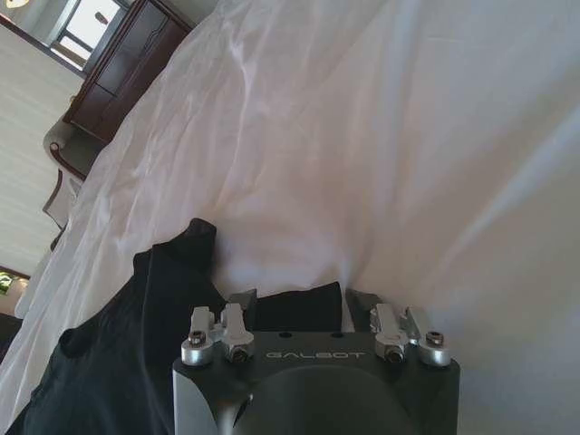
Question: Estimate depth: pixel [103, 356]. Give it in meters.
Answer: ~0.342 meters.

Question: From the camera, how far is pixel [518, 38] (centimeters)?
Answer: ~16.7 centimeters.

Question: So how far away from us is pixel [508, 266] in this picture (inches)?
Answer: ~5.0 inches.

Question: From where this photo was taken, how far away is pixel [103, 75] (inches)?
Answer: ~99.5 inches.

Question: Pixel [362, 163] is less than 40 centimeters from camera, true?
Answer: Yes.

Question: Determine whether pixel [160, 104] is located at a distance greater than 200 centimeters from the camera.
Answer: No.

